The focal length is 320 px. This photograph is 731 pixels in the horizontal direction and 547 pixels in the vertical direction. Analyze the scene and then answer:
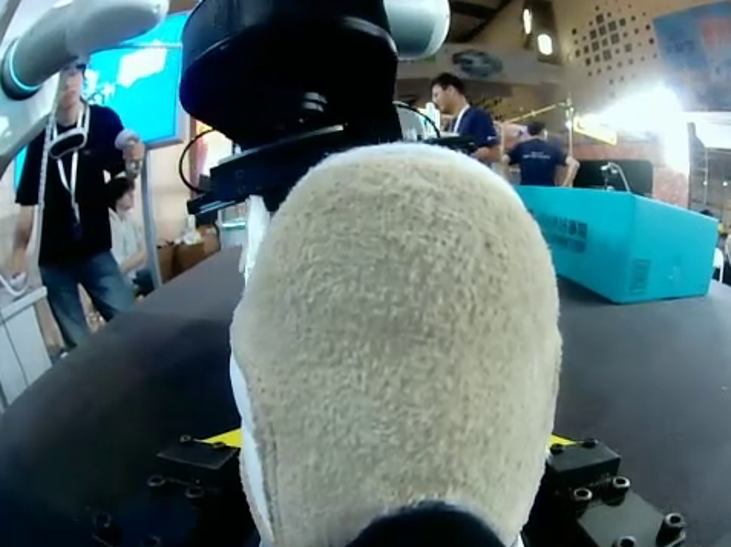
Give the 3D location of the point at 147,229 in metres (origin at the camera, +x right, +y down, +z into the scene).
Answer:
(-0.985, -0.225, 1.212)

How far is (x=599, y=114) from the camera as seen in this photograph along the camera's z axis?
425.0 centimetres

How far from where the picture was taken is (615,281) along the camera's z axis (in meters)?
0.320

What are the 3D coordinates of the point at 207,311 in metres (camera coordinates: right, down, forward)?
(-0.184, 0.040, 0.341)

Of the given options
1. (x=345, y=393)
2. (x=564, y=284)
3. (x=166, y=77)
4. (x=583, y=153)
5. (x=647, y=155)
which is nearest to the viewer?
(x=345, y=393)

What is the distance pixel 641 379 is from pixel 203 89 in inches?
11.61

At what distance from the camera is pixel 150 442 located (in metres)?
0.136

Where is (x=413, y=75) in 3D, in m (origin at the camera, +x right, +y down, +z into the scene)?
(0.897, -4.168, 5.792)

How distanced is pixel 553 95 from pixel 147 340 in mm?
6816

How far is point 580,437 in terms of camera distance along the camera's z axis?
128 millimetres

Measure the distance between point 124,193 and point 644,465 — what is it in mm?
2318

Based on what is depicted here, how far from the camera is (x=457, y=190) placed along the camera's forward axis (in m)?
0.046

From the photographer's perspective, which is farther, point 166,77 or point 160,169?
point 160,169

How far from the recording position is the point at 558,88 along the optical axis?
4.624 meters

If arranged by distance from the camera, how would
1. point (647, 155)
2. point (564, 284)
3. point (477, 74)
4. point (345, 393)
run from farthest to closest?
point (477, 74) → point (647, 155) → point (564, 284) → point (345, 393)

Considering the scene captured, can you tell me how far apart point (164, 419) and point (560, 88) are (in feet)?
22.694

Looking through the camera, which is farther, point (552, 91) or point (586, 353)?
point (552, 91)

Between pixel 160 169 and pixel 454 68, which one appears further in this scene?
pixel 454 68

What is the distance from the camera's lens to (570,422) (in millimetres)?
142

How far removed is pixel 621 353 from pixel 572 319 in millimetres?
79

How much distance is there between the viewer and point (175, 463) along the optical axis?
61 millimetres

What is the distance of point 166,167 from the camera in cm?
337.3

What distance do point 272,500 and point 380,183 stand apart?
0.053 metres
